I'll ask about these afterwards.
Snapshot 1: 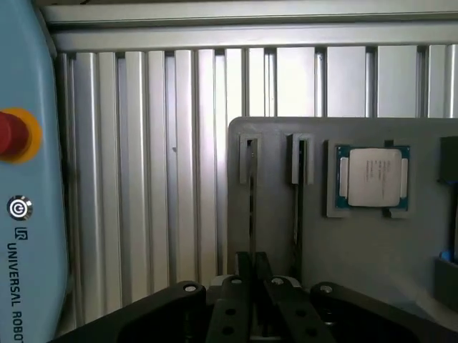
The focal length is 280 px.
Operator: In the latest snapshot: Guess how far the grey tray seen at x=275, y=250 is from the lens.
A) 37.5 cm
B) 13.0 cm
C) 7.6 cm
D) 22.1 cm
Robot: D
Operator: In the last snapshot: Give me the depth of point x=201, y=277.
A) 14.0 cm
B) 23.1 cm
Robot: B
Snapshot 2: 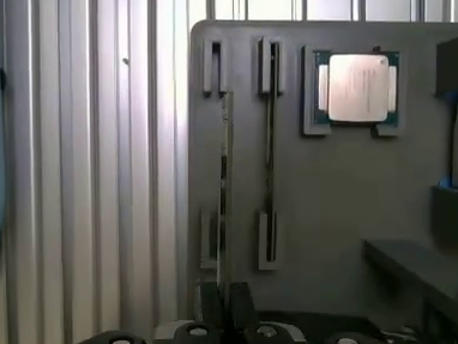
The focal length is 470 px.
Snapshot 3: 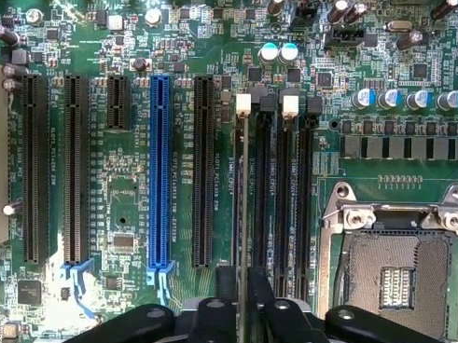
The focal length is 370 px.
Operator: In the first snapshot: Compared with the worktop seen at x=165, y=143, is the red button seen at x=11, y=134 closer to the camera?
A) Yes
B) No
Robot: A
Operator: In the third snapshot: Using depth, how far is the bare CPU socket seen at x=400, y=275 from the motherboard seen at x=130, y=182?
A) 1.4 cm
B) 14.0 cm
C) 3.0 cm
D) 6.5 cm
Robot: B
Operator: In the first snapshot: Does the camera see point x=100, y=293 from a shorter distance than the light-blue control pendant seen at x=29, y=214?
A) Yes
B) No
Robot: B
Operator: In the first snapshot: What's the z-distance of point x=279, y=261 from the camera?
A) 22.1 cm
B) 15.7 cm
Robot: A
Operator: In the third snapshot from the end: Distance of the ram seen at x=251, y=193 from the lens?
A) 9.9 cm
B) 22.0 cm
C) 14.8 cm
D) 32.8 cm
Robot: B
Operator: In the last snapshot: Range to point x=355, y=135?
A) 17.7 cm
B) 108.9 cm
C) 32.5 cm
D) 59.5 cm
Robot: A
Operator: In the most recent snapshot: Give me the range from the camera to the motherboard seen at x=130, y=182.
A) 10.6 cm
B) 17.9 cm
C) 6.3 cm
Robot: B
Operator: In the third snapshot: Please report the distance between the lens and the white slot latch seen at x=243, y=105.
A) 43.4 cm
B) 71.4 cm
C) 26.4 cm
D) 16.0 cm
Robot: D
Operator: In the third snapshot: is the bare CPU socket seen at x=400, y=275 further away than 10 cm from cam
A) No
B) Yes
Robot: B
